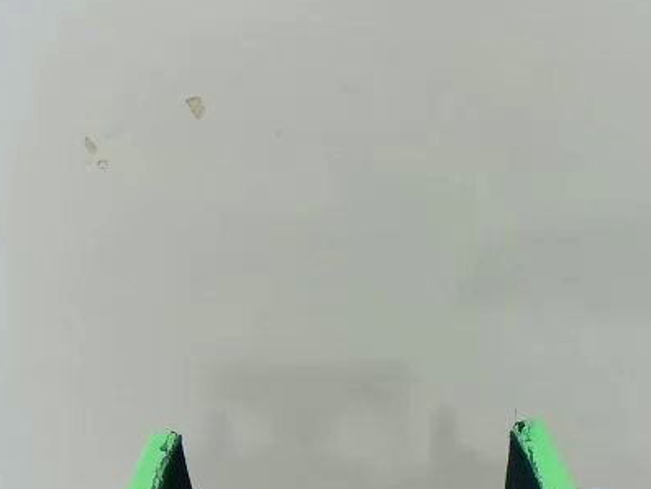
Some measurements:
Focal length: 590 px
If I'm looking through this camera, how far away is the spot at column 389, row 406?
~240 millimeters
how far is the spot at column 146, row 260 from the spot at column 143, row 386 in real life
~58 millimeters
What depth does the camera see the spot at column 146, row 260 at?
~269 millimeters
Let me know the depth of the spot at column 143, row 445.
~254 millimeters
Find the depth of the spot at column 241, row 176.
~268 millimeters
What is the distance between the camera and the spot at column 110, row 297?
~268 millimeters
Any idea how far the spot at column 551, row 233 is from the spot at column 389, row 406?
~102 millimeters
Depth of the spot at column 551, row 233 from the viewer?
~242 millimeters
